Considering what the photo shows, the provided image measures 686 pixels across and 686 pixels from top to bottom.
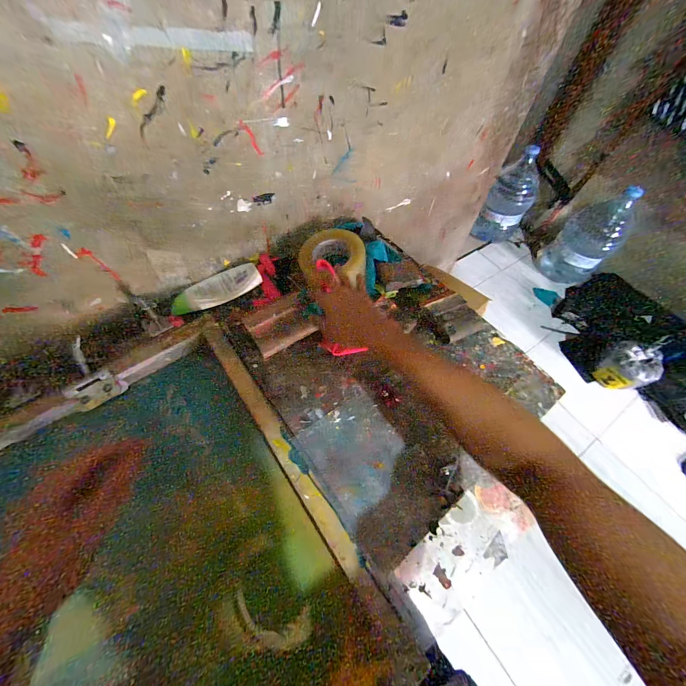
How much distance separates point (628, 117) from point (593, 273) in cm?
58.9

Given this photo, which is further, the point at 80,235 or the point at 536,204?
the point at 536,204

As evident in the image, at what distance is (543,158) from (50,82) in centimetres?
172.9

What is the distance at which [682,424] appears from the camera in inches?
46.10

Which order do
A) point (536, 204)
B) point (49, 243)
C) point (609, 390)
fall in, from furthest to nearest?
point (536, 204)
point (609, 390)
point (49, 243)

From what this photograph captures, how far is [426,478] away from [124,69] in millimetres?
633

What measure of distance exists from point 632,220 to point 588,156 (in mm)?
329

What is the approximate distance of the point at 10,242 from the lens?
1.221 feet

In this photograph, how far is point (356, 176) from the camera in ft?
1.994

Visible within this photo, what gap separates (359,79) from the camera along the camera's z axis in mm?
473

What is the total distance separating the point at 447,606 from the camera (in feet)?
2.829

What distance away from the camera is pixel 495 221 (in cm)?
151.9

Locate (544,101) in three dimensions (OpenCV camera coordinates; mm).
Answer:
(867, -1038, 1253)

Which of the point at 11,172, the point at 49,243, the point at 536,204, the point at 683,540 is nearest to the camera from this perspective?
the point at 11,172

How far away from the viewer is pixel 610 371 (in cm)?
117.8

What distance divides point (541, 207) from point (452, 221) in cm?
85.8

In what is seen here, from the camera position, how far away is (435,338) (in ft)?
1.804

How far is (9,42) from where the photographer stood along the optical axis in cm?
26.8

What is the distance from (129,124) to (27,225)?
0.184 m

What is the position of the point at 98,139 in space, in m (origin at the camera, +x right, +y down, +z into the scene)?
(-0.296, -0.246, 0.353)

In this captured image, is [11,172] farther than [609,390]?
No

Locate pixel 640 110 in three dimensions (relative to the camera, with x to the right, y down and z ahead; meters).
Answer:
(1.063, -0.831, 1.041)

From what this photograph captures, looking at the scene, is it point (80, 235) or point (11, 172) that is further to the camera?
point (80, 235)
